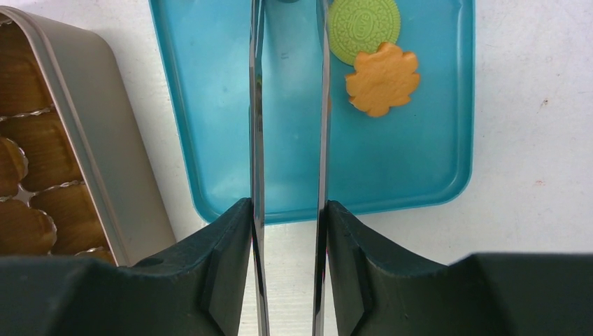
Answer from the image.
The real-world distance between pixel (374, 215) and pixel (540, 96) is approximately 0.130 meters.
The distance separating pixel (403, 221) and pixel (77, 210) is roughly 0.223 meters.
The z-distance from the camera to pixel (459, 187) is 0.205 meters.
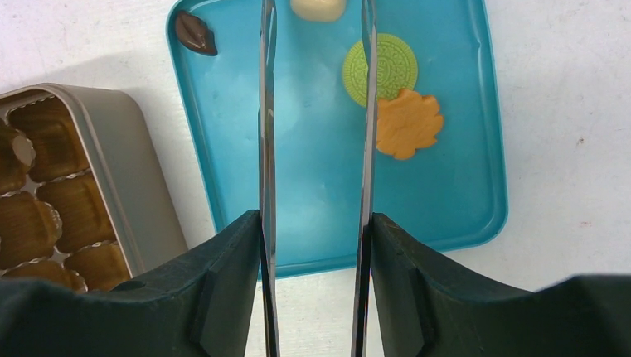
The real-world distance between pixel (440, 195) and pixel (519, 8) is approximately 0.121 meters.
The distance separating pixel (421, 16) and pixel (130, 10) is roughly 0.182 meters.
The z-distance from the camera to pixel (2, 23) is 0.237 meters.
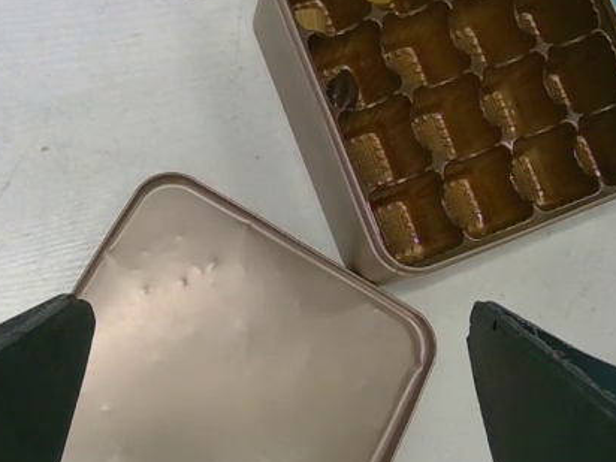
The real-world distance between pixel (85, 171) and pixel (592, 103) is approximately 0.290 meters.
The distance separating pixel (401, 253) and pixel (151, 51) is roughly 0.179 meters.
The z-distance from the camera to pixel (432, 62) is 0.370 meters.
